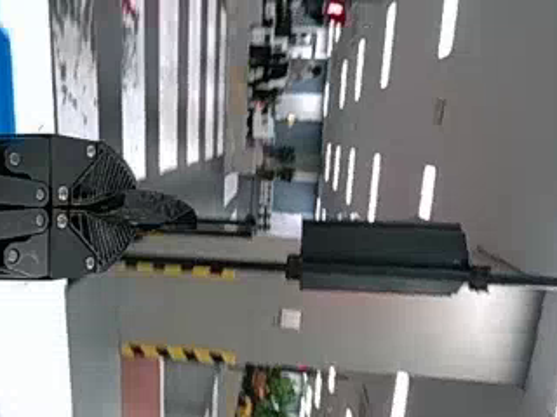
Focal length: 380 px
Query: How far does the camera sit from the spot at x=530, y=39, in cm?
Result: Depth: 262.1 cm.
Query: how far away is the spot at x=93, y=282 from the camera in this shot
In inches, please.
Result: Somewhere near 80.8 in.
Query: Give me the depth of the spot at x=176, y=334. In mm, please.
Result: 2415 mm.
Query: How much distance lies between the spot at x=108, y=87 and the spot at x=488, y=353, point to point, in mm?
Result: Roughly 2829 mm in a straight line.
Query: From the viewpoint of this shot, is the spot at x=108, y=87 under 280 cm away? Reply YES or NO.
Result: YES.
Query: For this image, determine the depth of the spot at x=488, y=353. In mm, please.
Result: Depth: 2426 mm.
